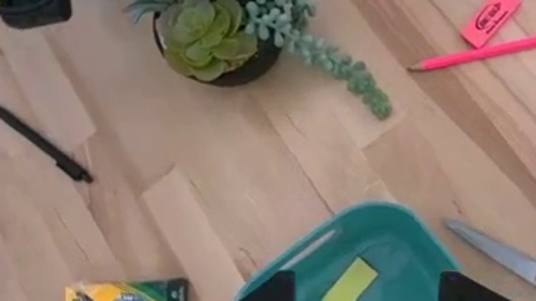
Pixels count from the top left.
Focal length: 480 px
Best lateral move for the gripper to clear the pink pencil at x=532, y=40: left.
In this shot, the vertical image direction of the pink eraser at x=492, y=17 with respect to the yellow eraser at x=348, y=286 is up.
Which way the pink pencil at x=532, y=40 moves to reach the yellow eraser at x=348, y=286, left or right in the image: left.
The pink eraser at x=492, y=17 lies, in relation to the yellow eraser at x=348, y=286, on the right side of it in the image.
